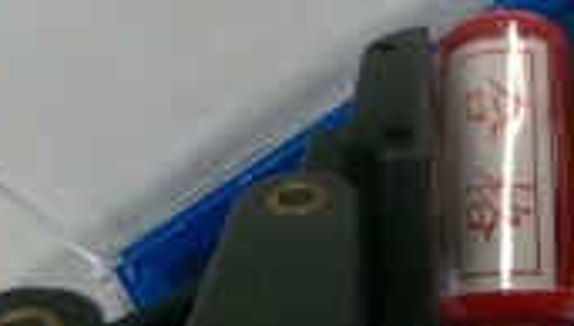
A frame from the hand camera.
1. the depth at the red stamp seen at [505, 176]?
Roughly 3.6 in.
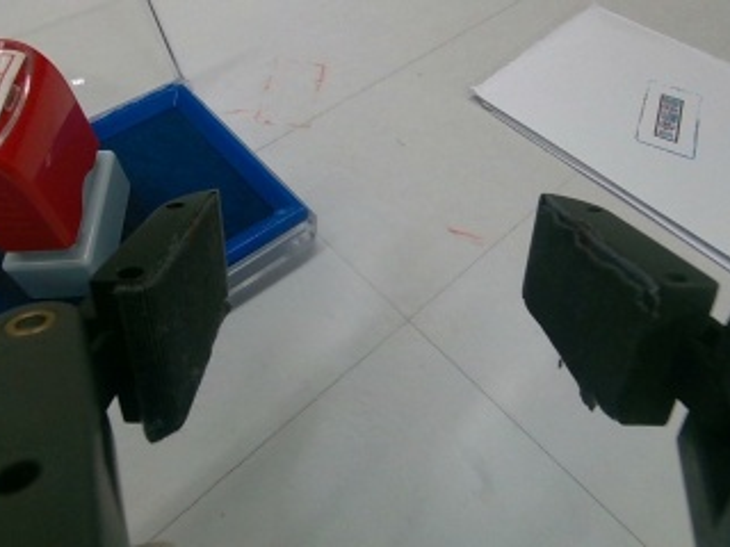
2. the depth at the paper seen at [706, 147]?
Roughly 8.3 in.
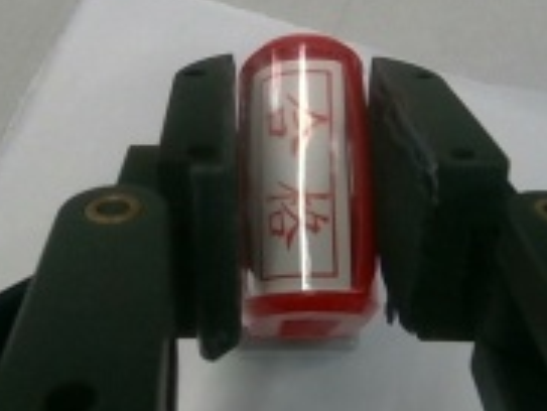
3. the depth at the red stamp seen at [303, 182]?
Roughly 3.8 in.
